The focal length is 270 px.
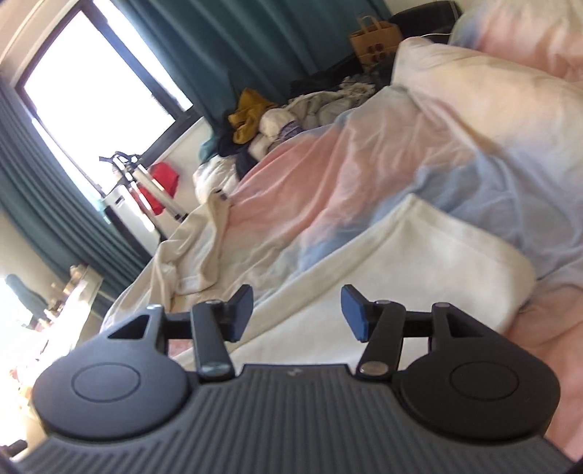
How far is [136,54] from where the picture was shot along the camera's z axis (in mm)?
1328

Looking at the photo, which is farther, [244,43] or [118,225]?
[244,43]

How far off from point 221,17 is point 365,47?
87.2cm

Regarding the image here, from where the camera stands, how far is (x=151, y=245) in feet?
3.76

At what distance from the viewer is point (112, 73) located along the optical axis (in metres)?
1.34

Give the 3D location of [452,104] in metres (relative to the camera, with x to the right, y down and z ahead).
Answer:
(0.287, -0.228, 0.404)

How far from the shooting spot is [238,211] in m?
0.60

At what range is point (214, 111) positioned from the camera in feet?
4.61

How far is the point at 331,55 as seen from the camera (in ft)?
4.85

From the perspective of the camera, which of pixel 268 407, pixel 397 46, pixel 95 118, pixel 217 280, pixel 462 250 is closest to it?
pixel 268 407

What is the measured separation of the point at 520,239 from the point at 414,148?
25.3cm

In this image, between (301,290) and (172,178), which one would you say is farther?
(172,178)

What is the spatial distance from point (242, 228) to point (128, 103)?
1661 millimetres

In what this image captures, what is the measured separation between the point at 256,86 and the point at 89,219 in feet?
4.92

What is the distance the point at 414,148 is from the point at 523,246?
0.856ft

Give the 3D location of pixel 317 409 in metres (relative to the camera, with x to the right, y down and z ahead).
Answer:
(0.004, 0.037, 0.046)

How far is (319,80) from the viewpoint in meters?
1.36

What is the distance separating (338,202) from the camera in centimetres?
43.2

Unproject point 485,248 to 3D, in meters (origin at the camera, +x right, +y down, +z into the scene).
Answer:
(0.177, 0.019, 0.210)

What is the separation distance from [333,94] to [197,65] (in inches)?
32.51

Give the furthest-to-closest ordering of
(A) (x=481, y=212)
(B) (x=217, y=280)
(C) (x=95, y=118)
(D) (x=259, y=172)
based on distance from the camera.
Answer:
(C) (x=95, y=118) > (D) (x=259, y=172) > (B) (x=217, y=280) > (A) (x=481, y=212)

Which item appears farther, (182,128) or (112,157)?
(182,128)

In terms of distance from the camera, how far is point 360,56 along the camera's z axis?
52.06 inches
